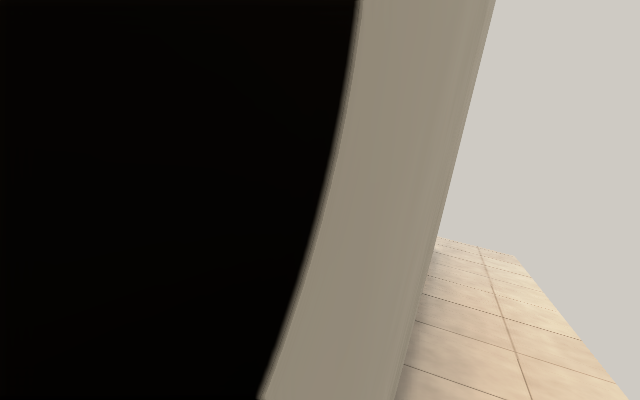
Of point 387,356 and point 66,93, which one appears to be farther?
point 387,356

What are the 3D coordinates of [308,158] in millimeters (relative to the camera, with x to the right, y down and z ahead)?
(-5, -17, 168)

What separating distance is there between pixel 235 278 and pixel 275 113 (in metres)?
0.053

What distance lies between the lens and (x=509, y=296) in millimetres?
1836

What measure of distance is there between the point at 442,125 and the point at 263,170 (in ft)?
0.182

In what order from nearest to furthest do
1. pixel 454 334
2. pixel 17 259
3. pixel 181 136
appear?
pixel 17 259 < pixel 181 136 < pixel 454 334

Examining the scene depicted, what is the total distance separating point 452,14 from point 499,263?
2.784m

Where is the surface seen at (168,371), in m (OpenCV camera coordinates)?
(-0.038, 0.043, 0.106)

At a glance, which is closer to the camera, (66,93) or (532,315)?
(66,93)

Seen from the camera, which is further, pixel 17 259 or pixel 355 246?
pixel 17 259

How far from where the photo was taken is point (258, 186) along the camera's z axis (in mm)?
130

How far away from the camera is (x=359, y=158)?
25 mm

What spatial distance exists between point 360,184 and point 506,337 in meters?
1.481

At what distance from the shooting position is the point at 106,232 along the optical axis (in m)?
0.075

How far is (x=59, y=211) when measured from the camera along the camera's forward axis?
6.5 cm

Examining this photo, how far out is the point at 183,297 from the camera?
0.343ft

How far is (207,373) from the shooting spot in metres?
0.128

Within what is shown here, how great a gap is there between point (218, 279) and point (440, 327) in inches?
50.47

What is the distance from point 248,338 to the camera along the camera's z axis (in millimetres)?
153

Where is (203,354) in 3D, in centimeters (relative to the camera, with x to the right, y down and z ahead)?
(-3.4, 4.5, 12.2)

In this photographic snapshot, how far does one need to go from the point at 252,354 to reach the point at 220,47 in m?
0.114

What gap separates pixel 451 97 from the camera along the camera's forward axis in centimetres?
11.6

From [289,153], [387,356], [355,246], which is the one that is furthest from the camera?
[289,153]
